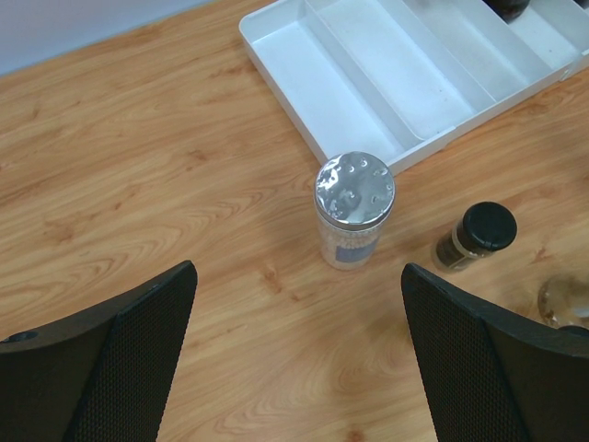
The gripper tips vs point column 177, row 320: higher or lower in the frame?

In the frame, the gripper tips appear higher than point column 177, row 320.

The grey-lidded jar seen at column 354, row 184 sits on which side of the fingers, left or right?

Right, that's it.

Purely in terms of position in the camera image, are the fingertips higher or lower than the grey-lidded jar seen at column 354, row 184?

In the camera image, the fingertips appear lower than the grey-lidded jar seen at column 354, row 184.

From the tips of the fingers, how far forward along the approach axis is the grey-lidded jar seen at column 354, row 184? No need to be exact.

That'd be 104 millimetres.

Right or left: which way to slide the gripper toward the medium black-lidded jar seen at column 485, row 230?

Going by the photo, right.

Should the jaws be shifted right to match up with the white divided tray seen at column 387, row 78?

Yes.

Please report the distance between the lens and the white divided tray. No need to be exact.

Maybe 451 millimetres.

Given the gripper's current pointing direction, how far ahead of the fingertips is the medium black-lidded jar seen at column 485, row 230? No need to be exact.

Approx. 97 millimetres.

